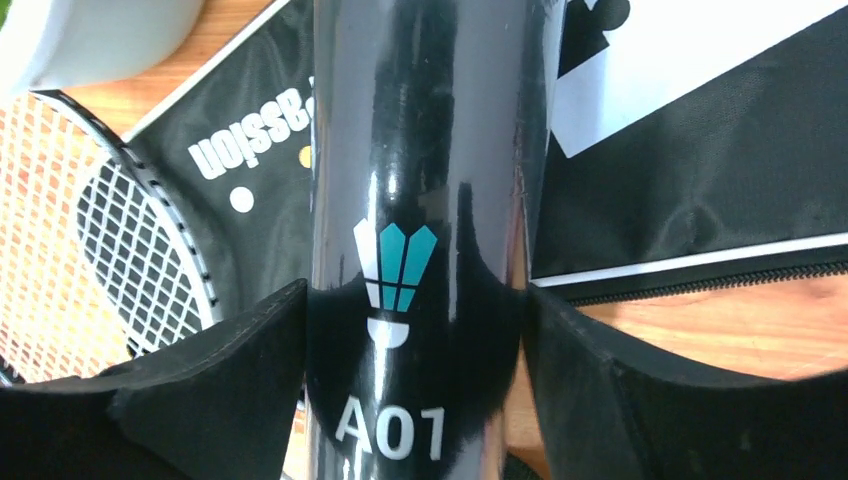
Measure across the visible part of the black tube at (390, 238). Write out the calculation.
Physical size ≈ 5.9 cm
Edges: (314, 236), (531, 242)
Size in the image = √((531 - 314)² + (242 - 236)²) = 217 px
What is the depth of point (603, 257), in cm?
14.5
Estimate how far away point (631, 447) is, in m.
0.07
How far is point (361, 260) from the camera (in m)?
0.10
